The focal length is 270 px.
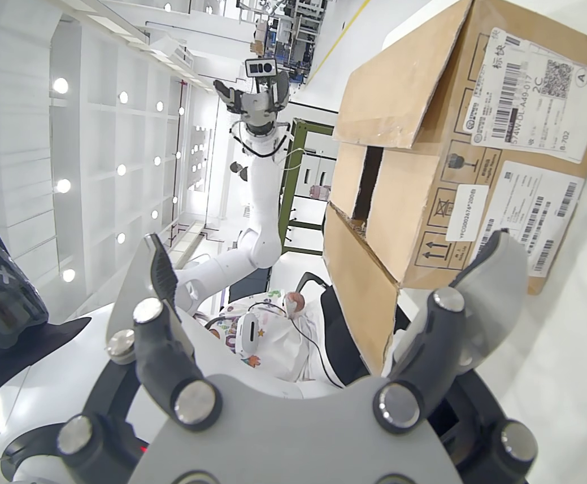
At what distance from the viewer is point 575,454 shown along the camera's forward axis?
0.207m

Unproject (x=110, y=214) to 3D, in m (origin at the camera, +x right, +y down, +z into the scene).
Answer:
(-3.722, -0.553, 5.499)

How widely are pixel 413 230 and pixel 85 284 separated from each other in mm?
6459

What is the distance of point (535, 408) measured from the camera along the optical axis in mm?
253

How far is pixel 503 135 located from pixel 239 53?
6572 millimetres

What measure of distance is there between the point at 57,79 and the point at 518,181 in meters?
5.947

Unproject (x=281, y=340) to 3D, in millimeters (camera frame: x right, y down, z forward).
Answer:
(-52, 379, 1083)

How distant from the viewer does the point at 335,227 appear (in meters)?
0.467

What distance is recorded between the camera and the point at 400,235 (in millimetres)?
249

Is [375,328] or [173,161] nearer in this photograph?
[375,328]

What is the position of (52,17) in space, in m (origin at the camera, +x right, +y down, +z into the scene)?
(-3.639, -3.329, 3.545)

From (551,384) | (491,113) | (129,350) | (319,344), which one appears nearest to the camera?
(129,350)

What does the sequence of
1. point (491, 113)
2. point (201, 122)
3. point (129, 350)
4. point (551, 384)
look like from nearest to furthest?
point (129, 350), point (491, 113), point (551, 384), point (201, 122)

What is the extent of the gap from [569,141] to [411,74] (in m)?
0.141

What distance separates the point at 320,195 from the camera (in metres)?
1.437

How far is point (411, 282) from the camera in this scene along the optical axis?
24.0cm

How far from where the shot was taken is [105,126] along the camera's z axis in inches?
194.54

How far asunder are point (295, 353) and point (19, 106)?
202.78 inches

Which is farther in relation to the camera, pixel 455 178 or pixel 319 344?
pixel 319 344

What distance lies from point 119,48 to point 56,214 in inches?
130.27

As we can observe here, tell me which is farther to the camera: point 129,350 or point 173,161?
point 173,161

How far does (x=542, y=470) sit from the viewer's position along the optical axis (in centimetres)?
23.6

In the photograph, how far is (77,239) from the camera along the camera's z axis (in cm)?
490.7
